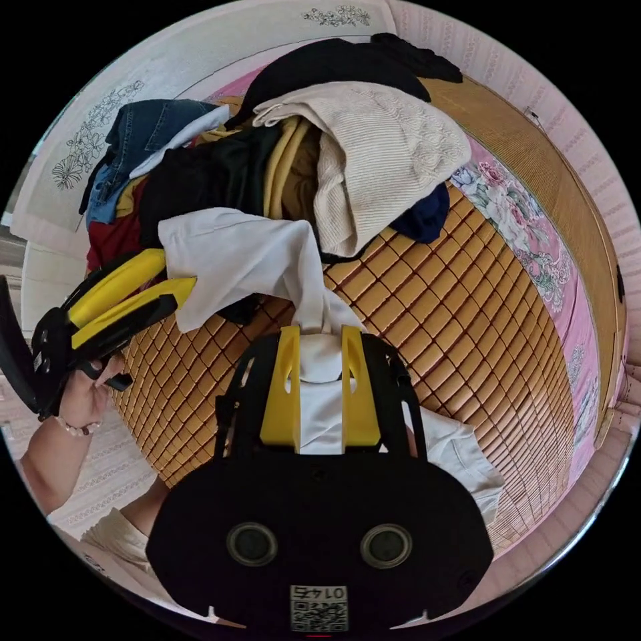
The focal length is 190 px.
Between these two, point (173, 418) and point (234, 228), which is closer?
point (234, 228)

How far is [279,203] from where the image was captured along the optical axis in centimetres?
16.2

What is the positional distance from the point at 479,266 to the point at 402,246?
11.9 centimetres

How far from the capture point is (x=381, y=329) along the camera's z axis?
208mm

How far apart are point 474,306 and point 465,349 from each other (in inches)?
2.29

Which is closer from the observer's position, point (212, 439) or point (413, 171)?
point (413, 171)

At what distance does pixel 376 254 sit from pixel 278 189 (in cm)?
13.2

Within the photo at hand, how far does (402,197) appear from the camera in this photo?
0.134m

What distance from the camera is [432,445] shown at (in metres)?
0.182

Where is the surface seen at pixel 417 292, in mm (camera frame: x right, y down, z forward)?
(116, -39, 204)

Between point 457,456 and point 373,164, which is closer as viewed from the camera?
point 373,164

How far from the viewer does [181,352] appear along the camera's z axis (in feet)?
0.803

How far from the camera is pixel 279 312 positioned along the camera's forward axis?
8.67 inches

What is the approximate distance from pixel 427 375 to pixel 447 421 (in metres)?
0.063

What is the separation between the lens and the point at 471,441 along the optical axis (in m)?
0.177

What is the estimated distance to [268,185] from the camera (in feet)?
0.482

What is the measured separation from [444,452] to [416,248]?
276mm

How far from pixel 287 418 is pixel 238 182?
0.193 m

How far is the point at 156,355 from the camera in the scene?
25.4 cm

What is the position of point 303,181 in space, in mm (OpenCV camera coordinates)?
(-18, -148, 157)

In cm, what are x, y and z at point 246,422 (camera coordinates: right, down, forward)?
(-2.8, 3.7, 6.2)
